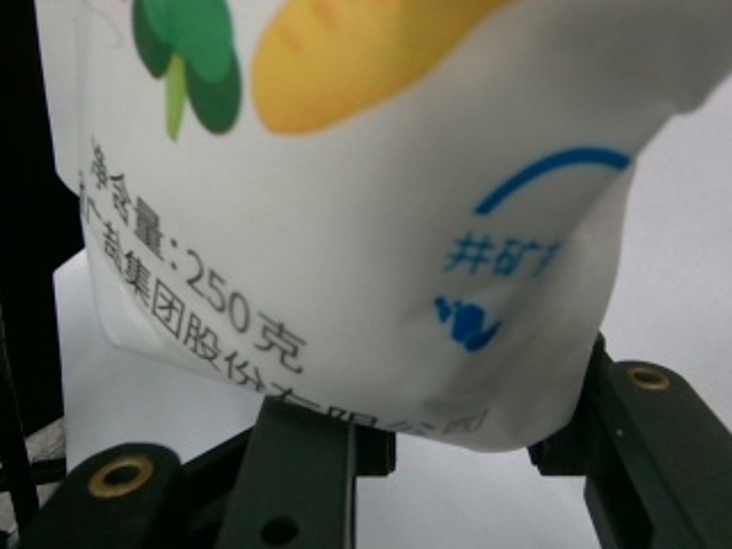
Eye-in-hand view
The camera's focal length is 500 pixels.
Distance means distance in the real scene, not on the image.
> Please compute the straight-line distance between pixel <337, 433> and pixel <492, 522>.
~3.5 inches
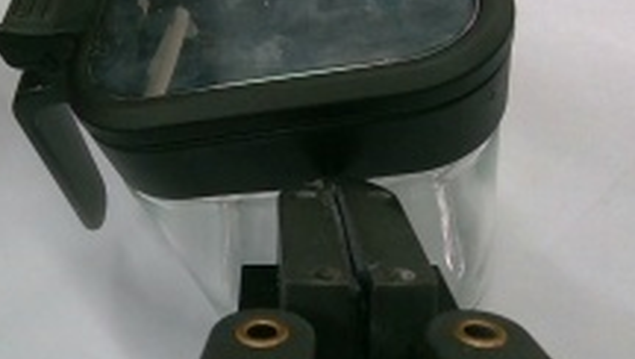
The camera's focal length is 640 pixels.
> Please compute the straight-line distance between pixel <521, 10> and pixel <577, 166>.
~2.7 inches
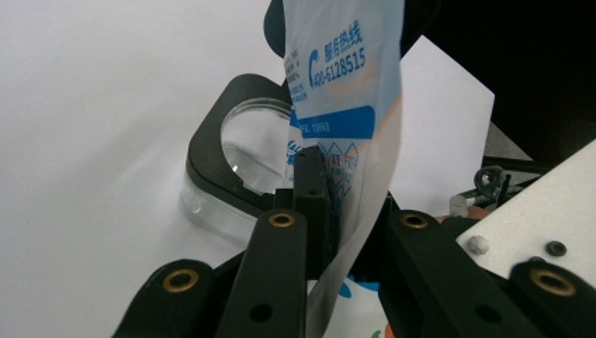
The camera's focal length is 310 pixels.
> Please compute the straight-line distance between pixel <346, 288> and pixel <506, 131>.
~53.6 inches
